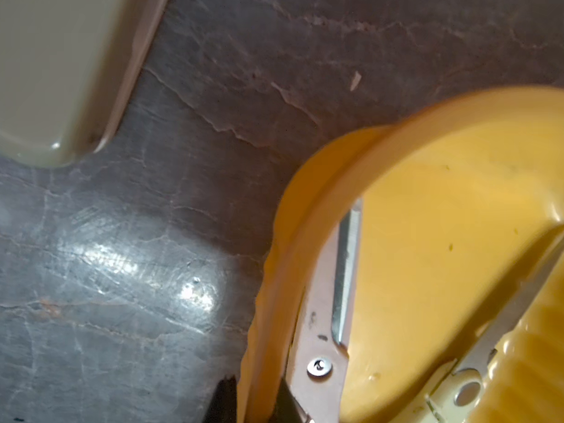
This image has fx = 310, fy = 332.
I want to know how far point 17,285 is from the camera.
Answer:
114 millimetres
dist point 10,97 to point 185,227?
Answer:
69 millimetres
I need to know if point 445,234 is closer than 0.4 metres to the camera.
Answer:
yes
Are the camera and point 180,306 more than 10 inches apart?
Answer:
no
